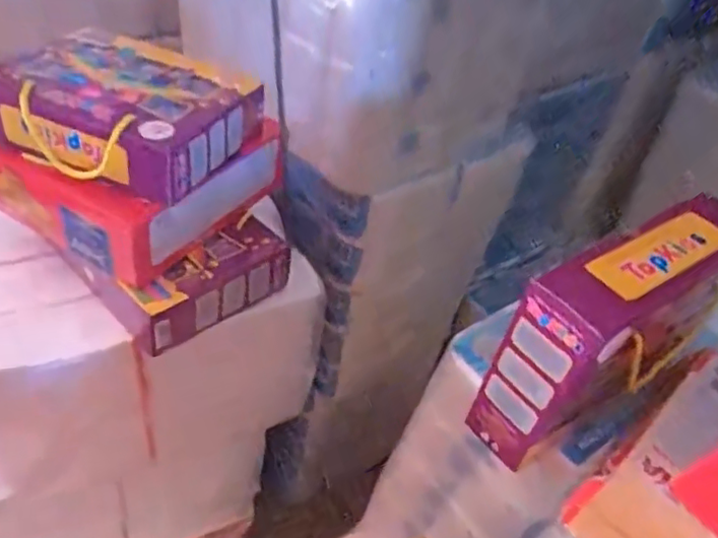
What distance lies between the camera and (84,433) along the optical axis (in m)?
0.713

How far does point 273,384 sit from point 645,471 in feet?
1.777

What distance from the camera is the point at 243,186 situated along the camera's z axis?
698mm

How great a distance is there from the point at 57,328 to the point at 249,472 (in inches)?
18.37

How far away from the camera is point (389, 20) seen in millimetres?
747

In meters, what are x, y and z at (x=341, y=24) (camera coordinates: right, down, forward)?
(-0.021, -0.292, 0.747)

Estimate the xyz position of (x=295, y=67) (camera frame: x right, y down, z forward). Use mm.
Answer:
(-84, -264, 815)

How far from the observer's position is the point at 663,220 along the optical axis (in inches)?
21.66

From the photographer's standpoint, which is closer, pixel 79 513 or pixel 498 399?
pixel 498 399

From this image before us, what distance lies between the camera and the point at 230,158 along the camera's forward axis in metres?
0.681

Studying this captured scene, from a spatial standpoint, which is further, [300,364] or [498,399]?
[300,364]

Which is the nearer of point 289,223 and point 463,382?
point 463,382

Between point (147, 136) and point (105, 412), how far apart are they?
33.5 centimetres

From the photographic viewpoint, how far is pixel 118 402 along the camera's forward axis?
0.714 m

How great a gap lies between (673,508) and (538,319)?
0.602ft

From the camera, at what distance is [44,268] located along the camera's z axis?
2.382 feet

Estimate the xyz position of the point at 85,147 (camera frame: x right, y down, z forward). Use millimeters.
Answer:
(-262, -116, 584)

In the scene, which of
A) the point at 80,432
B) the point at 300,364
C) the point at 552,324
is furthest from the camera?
the point at 300,364

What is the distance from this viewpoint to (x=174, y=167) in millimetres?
593

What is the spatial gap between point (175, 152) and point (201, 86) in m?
0.117

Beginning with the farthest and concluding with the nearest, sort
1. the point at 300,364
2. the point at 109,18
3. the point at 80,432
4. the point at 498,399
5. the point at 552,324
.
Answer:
the point at 300,364 > the point at 109,18 > the point at 80,432 > the point at 498,399 > the point at 552,324

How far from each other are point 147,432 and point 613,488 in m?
0.532

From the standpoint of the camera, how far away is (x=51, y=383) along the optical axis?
661 millimetres
